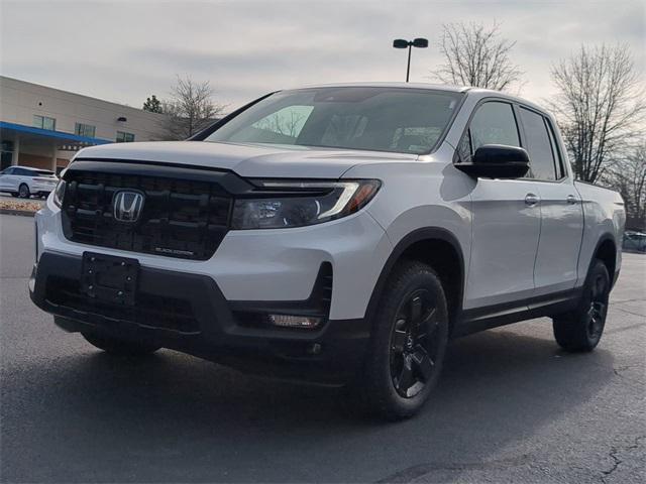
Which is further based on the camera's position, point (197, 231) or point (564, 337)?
point (564, 337)

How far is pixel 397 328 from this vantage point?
4012mm

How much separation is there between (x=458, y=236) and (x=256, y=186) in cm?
139

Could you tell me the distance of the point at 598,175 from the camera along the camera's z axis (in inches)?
1687

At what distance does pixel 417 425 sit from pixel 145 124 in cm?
6155

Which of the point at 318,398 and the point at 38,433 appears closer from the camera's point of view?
the point at 38,433

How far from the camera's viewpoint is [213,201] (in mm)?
3574

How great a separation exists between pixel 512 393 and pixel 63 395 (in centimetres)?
288

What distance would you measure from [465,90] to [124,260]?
8.87 ft

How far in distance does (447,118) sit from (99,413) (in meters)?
2.72

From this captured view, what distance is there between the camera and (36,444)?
3471mm

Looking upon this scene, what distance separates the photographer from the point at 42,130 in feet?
160

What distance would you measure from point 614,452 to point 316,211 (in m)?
2.10

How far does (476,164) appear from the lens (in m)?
4.53

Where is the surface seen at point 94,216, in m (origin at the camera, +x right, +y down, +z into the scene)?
(-1.17, -0.13, 3.89)

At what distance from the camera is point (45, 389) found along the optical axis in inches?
168

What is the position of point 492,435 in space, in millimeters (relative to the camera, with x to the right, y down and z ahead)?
(924, 1057, 4145)

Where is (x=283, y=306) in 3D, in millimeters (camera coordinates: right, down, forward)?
(-181, 291, 3445)

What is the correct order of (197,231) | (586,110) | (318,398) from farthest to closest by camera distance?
(586,110)
(318,398)
(197,231)

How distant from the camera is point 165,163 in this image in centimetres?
372

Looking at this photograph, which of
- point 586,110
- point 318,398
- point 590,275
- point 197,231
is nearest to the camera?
point 197,231

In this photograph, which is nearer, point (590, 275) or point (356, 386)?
point (356, 386)

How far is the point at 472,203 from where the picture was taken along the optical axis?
455 cm
